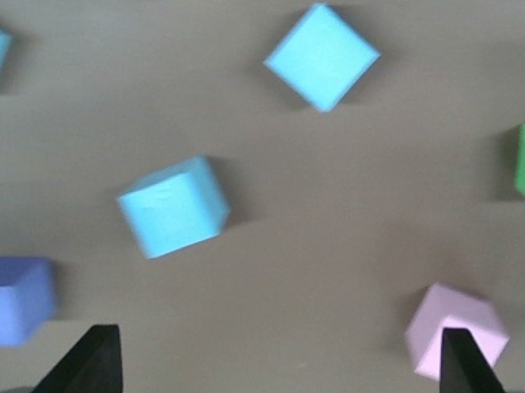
(1) My fingers need to get to the light blue cube seen at <320, 58>. Left or right, up or down, forward or back, by how much each?
A) 1cm right, 11cm down, 26cm forward B) 1cm right, 11cm up, 26cm forward
Solution: B
(2) How far from the tips of my gripper is the pink block seen at <445, 308>?
A) 35cm B) 52cm
Solution: A
